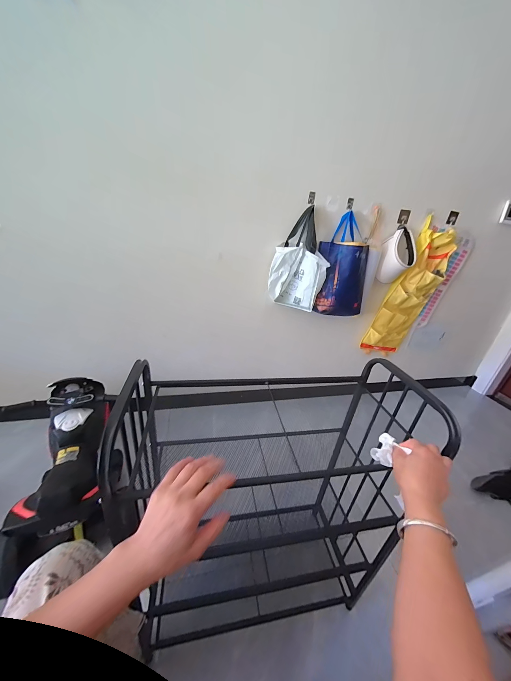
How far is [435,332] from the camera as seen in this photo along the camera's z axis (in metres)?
1.792

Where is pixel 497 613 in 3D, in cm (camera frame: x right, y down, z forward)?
(56.0, 63.3, 56.0)

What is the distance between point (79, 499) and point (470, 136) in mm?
2218

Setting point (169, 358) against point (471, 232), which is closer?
point (471, 232)

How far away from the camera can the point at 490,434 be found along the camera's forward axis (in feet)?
5.256

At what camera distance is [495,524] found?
40.12 inches

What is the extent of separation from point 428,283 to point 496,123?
80.3 centimetres

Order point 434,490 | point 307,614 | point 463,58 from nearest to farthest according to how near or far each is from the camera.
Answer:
point 434,490, point 307,614, point 463,58

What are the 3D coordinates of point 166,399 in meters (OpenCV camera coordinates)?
(-0.489, 0.323, 1.321)

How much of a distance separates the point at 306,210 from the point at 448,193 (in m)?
0.839

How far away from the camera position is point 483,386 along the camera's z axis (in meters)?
2.057

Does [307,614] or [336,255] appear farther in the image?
[336,255]

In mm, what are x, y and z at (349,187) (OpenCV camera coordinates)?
(445, -728, 1147)

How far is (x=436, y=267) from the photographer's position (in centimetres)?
141.0

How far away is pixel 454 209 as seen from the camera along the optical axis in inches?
52.37

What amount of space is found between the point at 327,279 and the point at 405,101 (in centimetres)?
82.0

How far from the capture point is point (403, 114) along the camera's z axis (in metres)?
1.097

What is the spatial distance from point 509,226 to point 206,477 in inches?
85.03

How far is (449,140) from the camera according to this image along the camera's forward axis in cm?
118.2

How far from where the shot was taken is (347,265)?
116.9 centimetres

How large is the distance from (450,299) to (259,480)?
193.5cm

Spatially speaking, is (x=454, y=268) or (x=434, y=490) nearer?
(x=434, y=490)

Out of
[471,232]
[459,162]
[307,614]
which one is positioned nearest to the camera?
[307,614]
